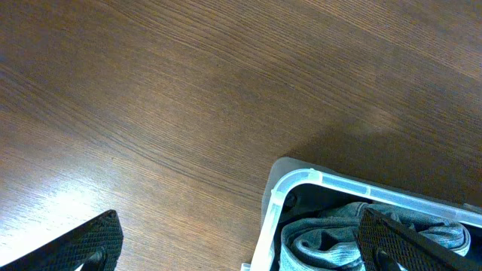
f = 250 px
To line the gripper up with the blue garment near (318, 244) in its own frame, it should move 6.7 cm right and 10.5 cm down.
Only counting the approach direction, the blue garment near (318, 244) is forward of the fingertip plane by 7.7 cm.
